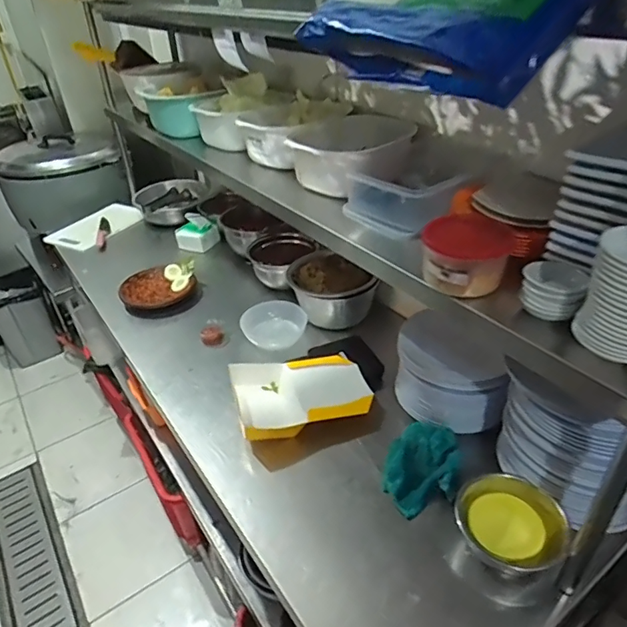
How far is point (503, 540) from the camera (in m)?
0.68
